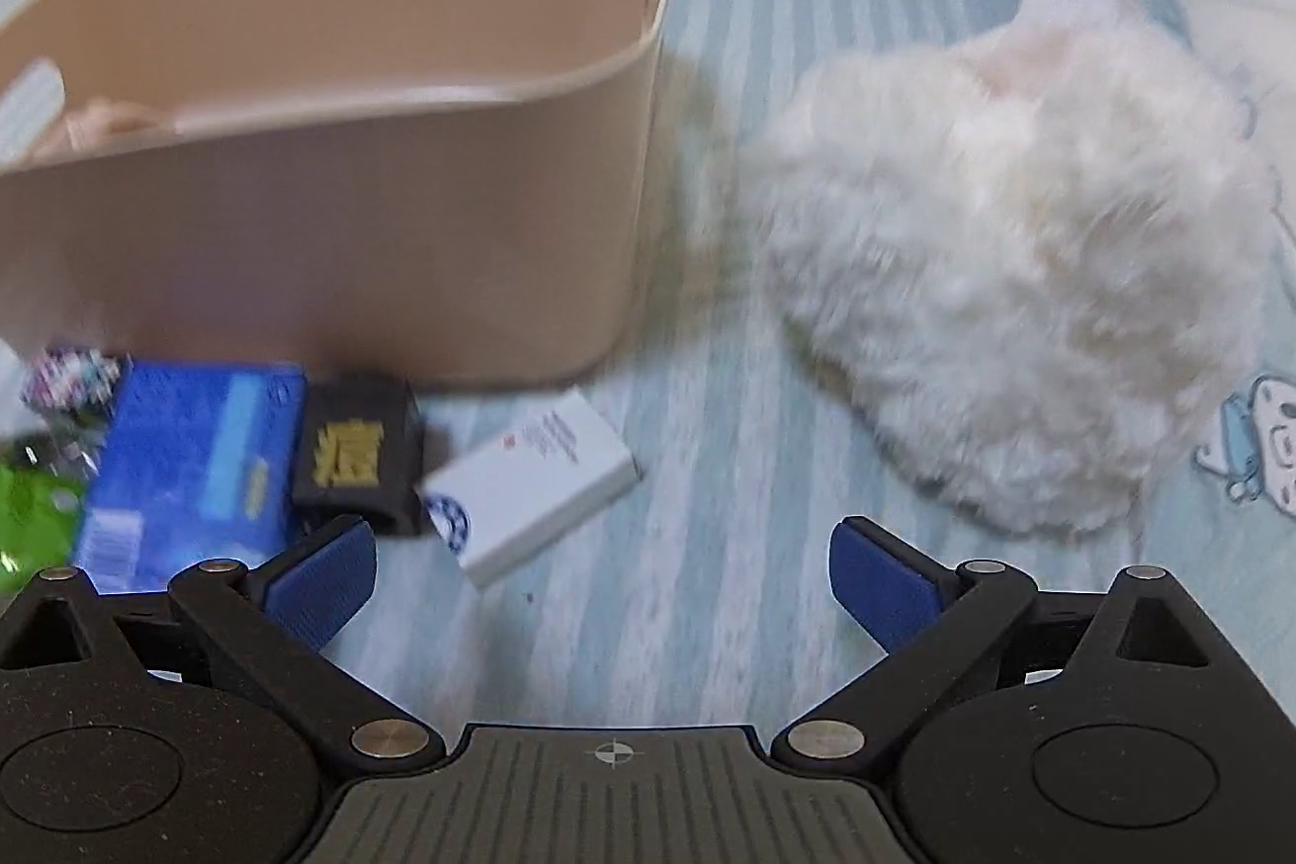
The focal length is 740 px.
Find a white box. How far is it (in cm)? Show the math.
Position in the image: (534, 485)
Edges: (467, 525), (612, 426)
Span in the image = √((612 - 467)² + (525 - 426)²) = 176 px
Real span ≈ 5.2 cm
Distance = focal length × real span / span in the image = 740 × 5.2 / 176 = 21.9 cm
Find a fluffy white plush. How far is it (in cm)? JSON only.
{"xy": [1012, 274], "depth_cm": 16.9}
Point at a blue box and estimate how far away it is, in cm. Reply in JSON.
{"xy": [191, 470], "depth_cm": 18.4}
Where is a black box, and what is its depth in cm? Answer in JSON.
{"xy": [360, 456], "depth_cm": 20.1}
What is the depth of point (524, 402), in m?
0.24
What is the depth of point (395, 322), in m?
0.21
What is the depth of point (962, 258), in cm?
17.8
